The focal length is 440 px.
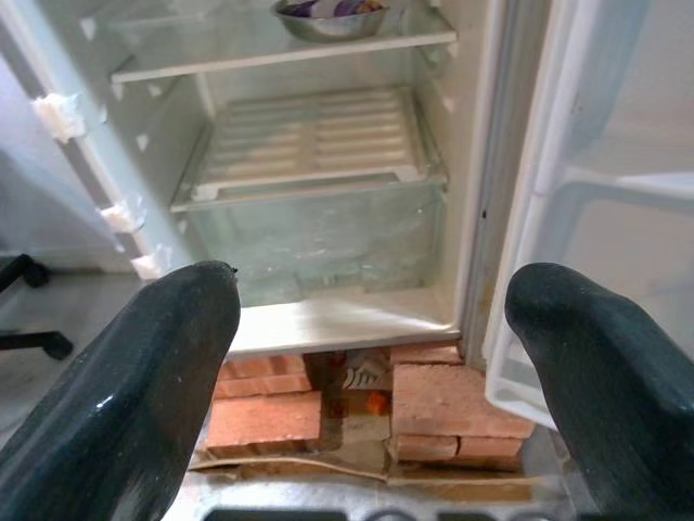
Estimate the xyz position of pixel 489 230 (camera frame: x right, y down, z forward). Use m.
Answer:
(0.153, -0.032, 0.489)

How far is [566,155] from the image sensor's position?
0.318m

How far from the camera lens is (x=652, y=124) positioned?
331 mm

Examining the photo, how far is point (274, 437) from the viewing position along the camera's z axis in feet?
2.493

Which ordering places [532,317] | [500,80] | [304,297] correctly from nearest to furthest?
[532,317] < [500,80] < [304,297]

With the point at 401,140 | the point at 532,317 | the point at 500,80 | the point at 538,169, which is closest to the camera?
the point at 532,317

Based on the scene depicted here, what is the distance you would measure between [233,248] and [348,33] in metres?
0.341

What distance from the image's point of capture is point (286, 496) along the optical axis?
752 mm

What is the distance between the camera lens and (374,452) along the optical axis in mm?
780

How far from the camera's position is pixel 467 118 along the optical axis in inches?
17.86

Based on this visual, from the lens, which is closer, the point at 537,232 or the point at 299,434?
the point at 537,232

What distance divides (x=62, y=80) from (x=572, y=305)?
0.477 m

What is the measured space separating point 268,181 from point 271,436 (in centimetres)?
44.7

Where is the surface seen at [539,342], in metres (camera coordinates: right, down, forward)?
(0.039, 0.017, 0.092)

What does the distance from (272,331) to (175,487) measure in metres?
0.651

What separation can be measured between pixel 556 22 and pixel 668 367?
26.4 centimetres

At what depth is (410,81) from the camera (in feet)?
2.396

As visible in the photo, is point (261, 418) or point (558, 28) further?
point (261, 418)

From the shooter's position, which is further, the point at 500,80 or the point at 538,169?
the point at 500,80

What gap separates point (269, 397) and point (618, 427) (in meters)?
0.801

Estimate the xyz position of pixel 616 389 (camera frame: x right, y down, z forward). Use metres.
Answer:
(0.041, 0.020, 0.068)

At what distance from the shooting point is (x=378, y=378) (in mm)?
884

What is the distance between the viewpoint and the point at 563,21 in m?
0.256
